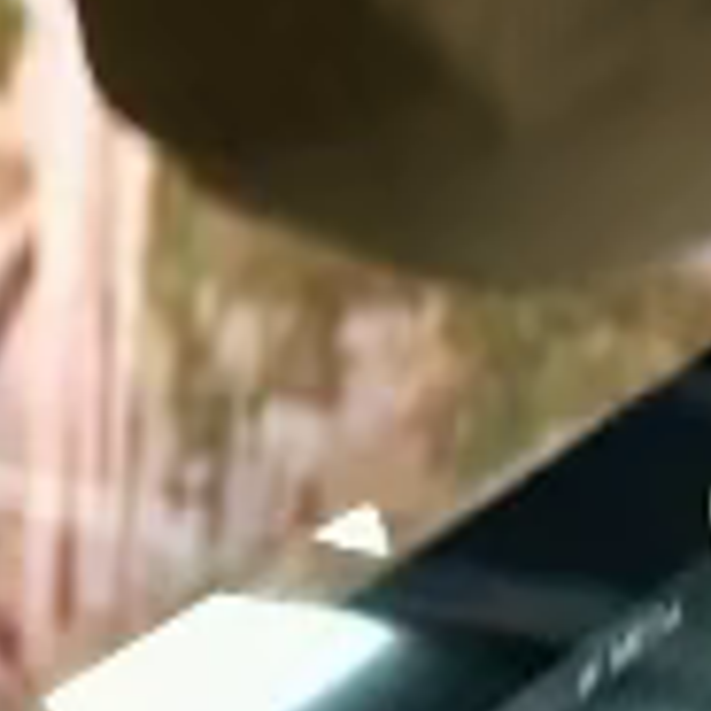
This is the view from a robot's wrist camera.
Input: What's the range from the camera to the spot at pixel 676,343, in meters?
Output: roughly 0.352 m
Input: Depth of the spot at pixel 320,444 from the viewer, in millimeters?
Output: roughly 300 mm
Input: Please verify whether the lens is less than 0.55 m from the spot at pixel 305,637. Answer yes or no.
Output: yes
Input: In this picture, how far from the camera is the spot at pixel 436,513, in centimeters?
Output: roughly 32.5 cm
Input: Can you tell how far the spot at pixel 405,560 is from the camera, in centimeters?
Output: roughly 32.5 cm
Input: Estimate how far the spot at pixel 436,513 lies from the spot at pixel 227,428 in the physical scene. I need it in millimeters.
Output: roughly 54 mm
